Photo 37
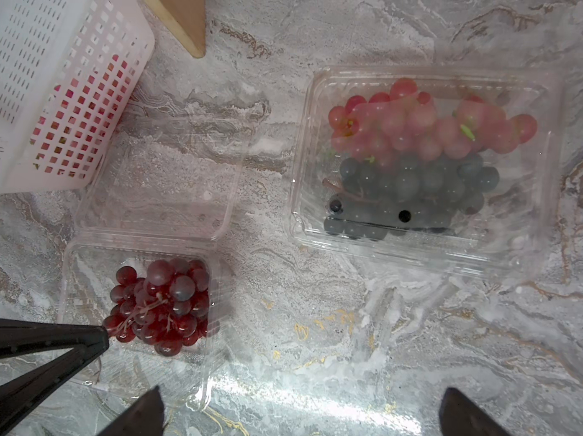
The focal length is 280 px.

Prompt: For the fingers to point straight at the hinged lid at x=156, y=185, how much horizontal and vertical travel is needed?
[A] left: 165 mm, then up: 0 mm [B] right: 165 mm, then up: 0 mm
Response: A

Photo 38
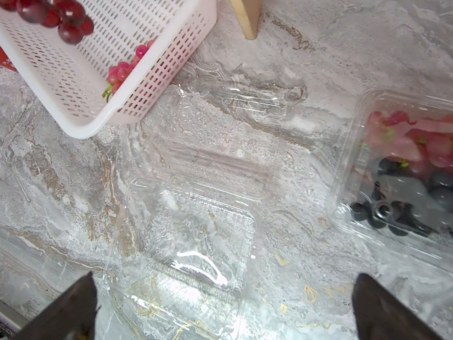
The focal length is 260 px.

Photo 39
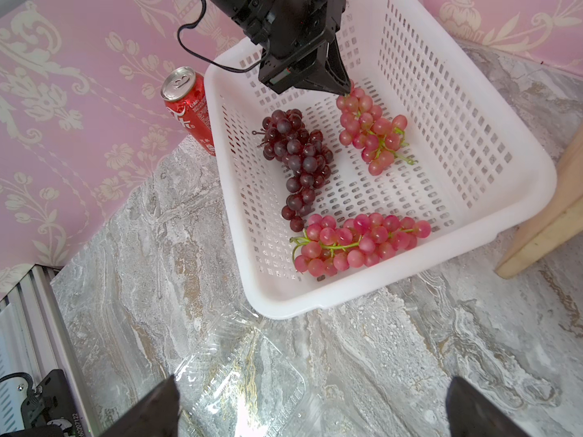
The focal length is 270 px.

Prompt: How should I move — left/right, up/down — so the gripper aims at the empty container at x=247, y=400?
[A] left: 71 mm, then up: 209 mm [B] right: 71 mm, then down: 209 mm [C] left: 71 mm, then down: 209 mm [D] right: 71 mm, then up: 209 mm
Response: C

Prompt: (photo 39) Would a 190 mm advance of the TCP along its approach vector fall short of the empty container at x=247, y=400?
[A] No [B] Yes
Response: A

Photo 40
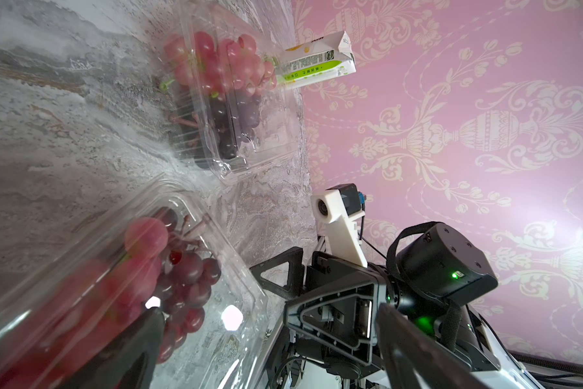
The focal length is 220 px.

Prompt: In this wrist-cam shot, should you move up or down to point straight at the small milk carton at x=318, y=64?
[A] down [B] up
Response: B

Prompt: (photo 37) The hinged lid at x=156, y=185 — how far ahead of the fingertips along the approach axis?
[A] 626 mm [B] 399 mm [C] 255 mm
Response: C

